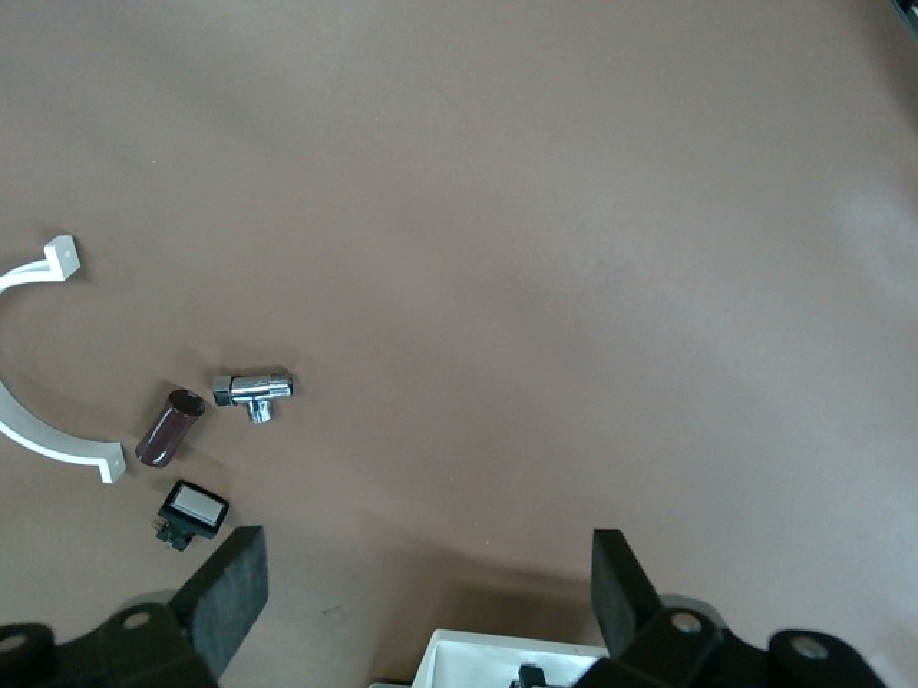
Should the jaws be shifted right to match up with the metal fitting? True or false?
false
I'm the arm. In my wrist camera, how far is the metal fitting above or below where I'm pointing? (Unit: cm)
0.7 cm up
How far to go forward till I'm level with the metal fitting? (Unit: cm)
27.3 cm
